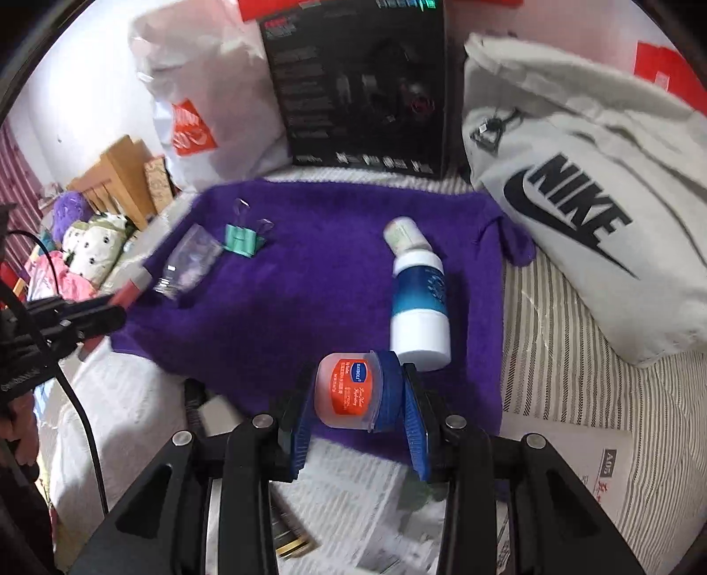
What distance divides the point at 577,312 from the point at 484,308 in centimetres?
11.2

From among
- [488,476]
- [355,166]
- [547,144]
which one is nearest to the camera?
[488,476]

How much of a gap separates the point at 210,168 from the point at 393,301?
1.074 ft

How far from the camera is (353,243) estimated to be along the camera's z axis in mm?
241

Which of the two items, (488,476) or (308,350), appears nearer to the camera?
(488,476)

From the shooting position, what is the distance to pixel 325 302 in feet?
0.684

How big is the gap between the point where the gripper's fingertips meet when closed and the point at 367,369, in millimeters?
23

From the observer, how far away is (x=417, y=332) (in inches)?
5.84

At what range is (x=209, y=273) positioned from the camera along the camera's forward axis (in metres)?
0.247

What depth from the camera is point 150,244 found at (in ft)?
1.026

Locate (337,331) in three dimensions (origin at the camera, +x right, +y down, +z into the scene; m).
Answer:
(-0.016, 0.022, 0.193)

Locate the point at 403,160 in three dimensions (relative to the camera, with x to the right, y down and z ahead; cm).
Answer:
(5.3, -16.9, 29.5)

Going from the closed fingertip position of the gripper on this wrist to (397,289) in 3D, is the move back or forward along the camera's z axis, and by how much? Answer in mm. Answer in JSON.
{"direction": "forward", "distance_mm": 47}

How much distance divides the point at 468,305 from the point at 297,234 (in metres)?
0.171

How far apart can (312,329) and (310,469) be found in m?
0.099

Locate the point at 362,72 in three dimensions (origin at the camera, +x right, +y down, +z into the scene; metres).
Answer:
(0.003, -0.242, 0.213)

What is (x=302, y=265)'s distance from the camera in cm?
23.4

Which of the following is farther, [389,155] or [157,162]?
[157,162]

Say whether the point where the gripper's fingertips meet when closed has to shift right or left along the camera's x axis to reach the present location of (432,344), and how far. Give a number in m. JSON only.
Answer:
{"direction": "right", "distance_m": 0.039}

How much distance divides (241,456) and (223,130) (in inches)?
13.87

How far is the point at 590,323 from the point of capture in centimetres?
17.2

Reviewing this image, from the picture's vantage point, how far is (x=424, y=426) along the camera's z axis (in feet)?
0.253

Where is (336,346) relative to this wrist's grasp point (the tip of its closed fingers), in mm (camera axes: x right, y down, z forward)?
(-17, -5, 57)

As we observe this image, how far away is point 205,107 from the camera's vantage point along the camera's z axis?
21.8cm

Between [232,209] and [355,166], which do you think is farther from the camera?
[355,166]

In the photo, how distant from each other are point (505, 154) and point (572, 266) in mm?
119

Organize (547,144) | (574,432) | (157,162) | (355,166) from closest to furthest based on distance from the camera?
(574,432) < (547,144) < (355,166) < (157,162)
